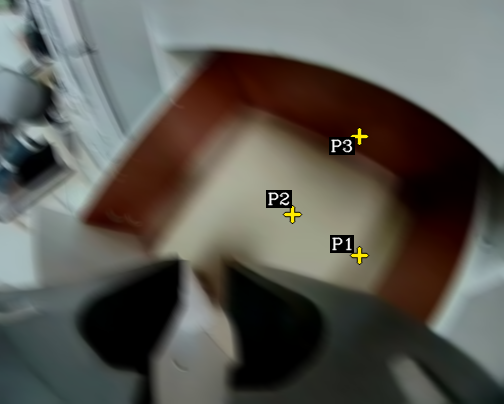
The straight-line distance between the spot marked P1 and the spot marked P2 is 0.082 m.
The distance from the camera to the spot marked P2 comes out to 0.193 m.
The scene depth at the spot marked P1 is 0.171 m.
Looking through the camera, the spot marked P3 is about 0.169 m away.
